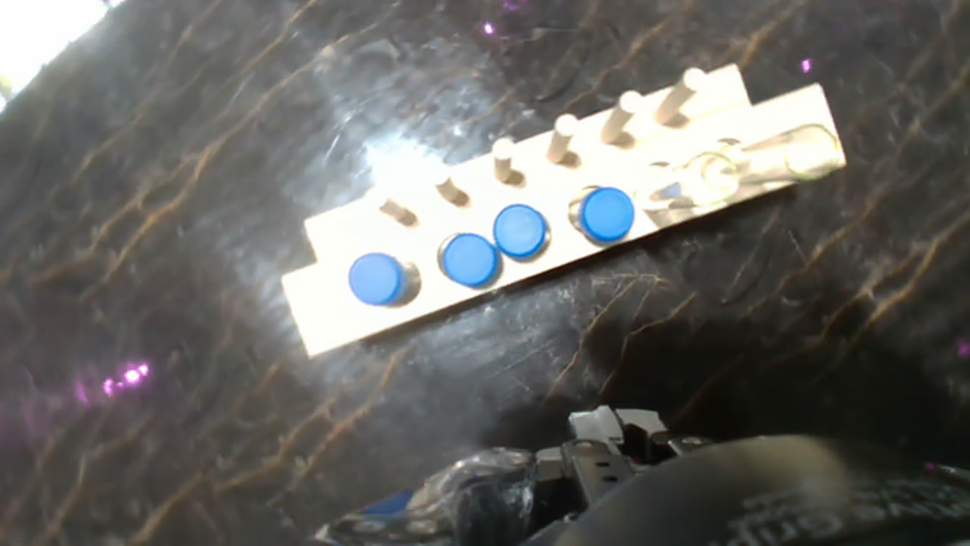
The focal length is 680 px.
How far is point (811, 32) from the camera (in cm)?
36.8
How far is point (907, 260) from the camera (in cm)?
37.0
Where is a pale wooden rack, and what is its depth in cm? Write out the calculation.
Location: (335, 310)
Opposite edges: (283, 290), (825, 98)
Apparent span = √((825 − 283)² + (290 − 98)²) = 575 px
Real span ≈ 23.8 cm
Distance = focal length × real span ÷ apparent span = 680 × 23.8 ÷ 575 = 28.1 cm
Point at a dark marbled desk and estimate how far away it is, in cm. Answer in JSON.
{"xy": [181, 167], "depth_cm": 36.5}
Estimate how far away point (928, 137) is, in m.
0.369
